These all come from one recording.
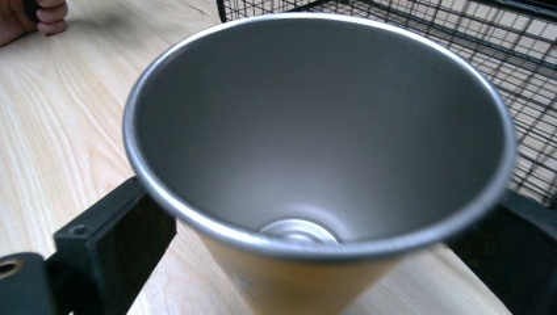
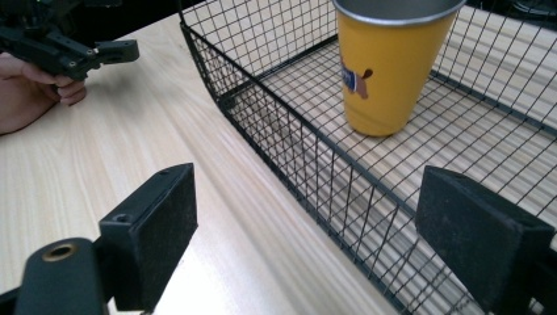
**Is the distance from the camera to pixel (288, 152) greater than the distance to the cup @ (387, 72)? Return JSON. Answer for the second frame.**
{"value": true}

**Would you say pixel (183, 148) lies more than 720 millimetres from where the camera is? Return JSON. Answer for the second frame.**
{"value": false}

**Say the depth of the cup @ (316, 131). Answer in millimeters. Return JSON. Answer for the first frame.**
{"value_mm": 118}

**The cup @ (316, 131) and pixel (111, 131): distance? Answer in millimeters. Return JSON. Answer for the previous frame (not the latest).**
{"value_mm": 178}

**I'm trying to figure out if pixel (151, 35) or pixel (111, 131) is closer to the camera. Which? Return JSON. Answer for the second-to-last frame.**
{"value": "pixel (111, 131)"}

